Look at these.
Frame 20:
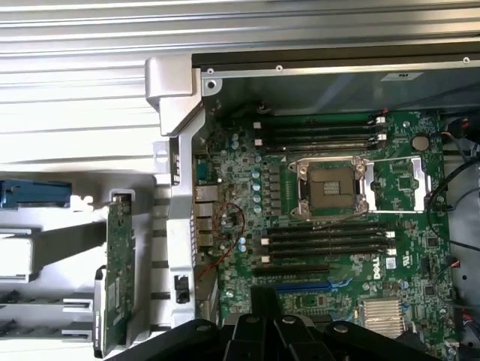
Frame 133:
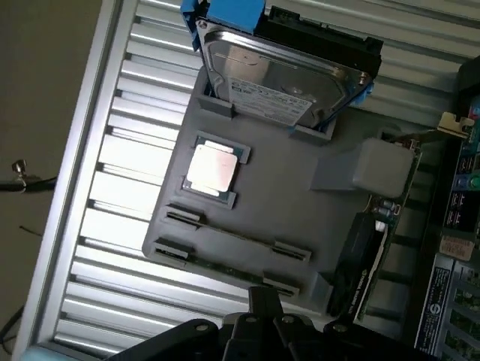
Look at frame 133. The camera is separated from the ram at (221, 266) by 12 inches.
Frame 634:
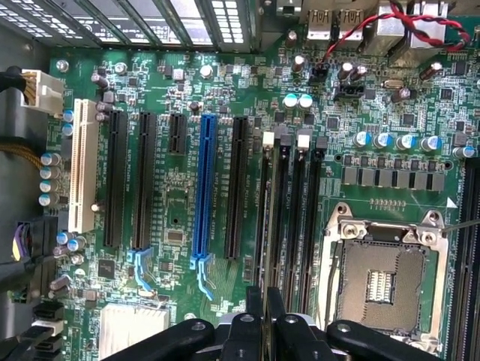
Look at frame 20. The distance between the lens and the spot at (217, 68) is 8 inches.
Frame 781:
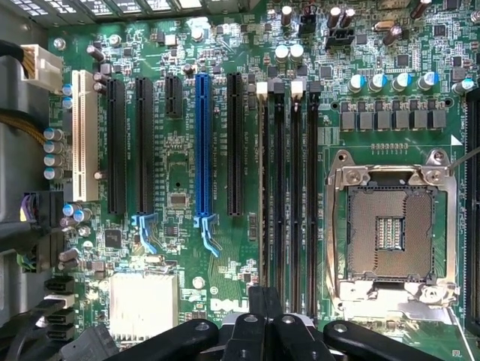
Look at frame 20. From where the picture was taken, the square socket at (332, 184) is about 14 inches away.
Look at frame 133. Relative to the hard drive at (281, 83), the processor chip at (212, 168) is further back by 4 inches.
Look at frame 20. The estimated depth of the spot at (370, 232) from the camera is 14 inches.
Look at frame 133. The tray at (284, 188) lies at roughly 12 inches from the camera.
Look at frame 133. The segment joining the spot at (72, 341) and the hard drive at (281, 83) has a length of 13 inches.
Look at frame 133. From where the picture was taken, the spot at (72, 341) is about 12 inches away.
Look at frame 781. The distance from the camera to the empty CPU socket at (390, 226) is 7 inches.
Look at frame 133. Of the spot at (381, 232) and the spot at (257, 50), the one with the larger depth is the spot at (381, 232).
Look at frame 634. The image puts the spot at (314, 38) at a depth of 7 inches.
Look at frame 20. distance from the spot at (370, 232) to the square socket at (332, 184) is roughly 3 inches
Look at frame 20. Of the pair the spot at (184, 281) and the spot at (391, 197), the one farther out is the spot at (391, 197).
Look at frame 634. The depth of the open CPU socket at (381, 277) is 7 inches.
